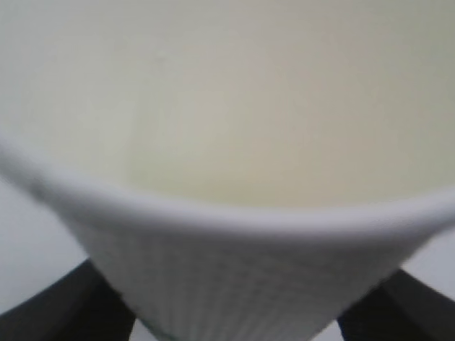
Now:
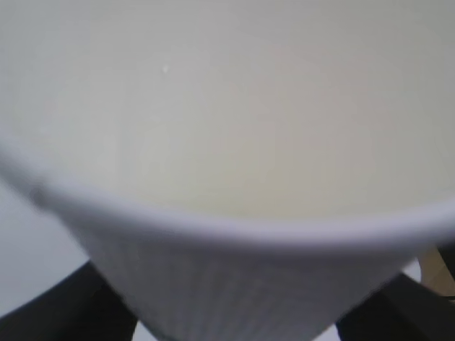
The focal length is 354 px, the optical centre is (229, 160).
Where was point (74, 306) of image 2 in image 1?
on the gripper
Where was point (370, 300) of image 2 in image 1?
on the gripper
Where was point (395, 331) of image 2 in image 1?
on the gripper
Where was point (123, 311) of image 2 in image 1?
on the gripper
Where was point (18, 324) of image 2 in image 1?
on the gripper
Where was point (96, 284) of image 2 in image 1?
on the gripper
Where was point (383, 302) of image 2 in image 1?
on the gripper
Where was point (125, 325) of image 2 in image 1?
on the gripper
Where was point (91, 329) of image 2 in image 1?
on the gripper
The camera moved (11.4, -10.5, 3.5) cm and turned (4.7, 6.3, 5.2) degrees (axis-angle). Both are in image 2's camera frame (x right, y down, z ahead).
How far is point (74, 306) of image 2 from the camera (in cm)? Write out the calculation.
Match in image 1: it moves with the camera, so can't triangulate
Depth by eye ≈ 7.4 cm
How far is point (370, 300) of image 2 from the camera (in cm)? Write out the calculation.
Match in image 1: it moves with the camera, so can't triangulate
Depth by eye ≈ 8.2 cm
